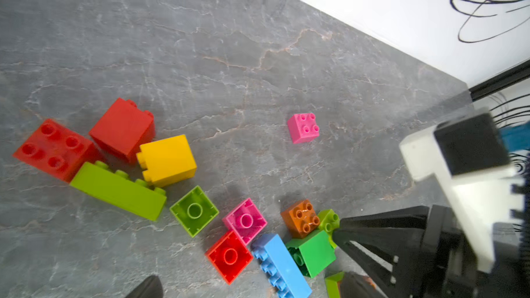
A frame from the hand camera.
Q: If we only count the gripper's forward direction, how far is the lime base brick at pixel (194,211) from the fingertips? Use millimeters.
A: About 84 mm.
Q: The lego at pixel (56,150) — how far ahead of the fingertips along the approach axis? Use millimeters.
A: About 68 mm.
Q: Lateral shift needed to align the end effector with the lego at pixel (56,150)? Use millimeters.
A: 136 mm left.
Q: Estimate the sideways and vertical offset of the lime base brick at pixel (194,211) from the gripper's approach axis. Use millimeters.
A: 51 mm left, 20 mm down.
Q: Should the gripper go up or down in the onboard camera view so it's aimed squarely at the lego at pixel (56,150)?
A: Up.
